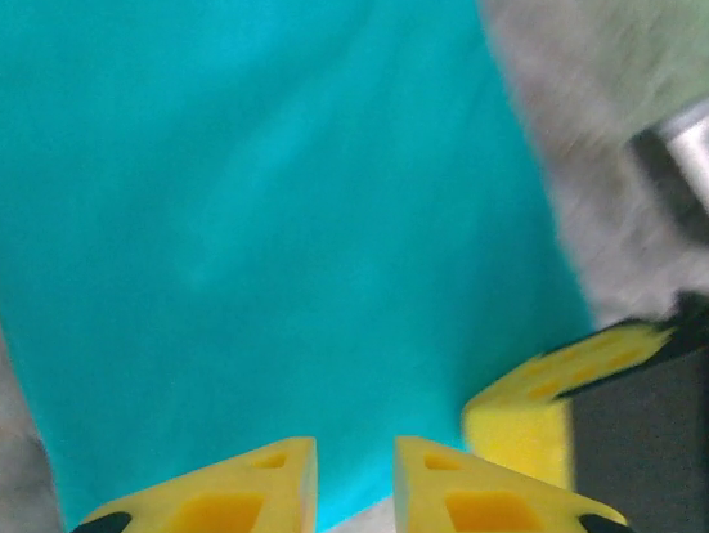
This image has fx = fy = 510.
What's the camera's distance to the surface at (398, 117)? Give it in cm. Reply in plain English. Answer: The surface at (398, 117) lies at roughly 19.8 cm from the camera.
What's the distance from my viewpoint to the surface at (375, 25)? Give it in cm. Reply in plain English. Answer: From the viewpoint of this photo, the surface at (375, 25) is 20.0 cm away.
What depth does the camera see the surface at (18, 407) at? Give it in cm. Reply in plain English. Answer: Relative to the camera, the surface at (18, 407) sits at a depth of 13.0 cm.
Check which of the surface at (647, 514) and the surface at (597, 65) is farther from the camera. Reply in plain English. Answer: Between the surface at (647, 514) and the surface at (597, 65), the object deeper in the scene is the surface at (597, 65).
Less than 6 cm between the lens and the surface at (225, 429)? (yes/no) Answer: no
Could you check if the surface at (363, 280) is closer to the camera than 30 cm? (yes/no) Answer: yes
